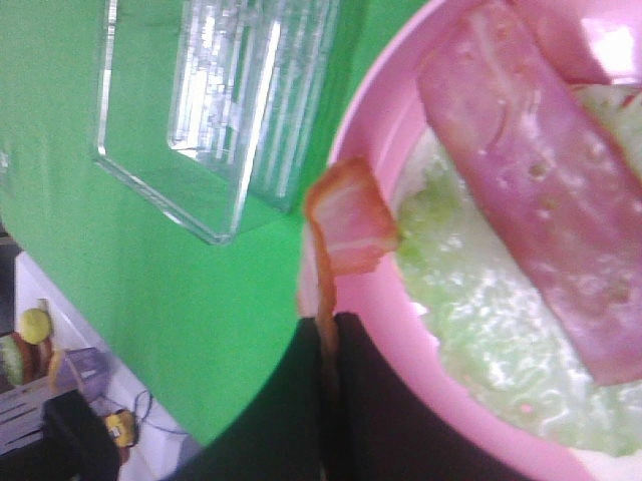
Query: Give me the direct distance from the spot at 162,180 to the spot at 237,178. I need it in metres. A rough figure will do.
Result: 0.08 m
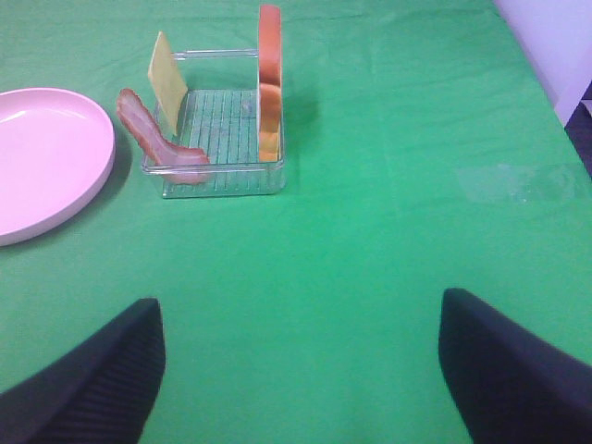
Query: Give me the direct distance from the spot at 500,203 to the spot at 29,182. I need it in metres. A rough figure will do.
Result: 0.46 m
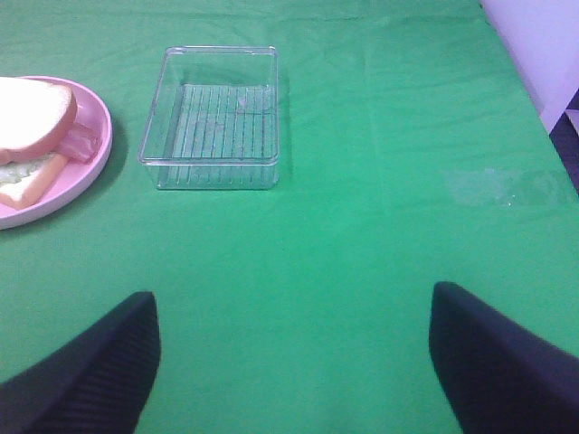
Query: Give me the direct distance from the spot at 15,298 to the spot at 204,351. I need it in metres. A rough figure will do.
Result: 0.16 m
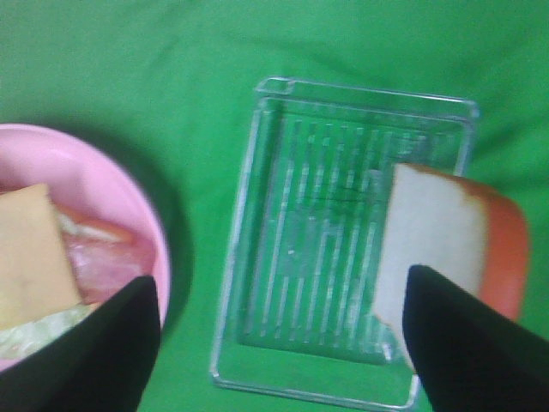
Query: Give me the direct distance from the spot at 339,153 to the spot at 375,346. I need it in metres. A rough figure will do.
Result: 0.14 m
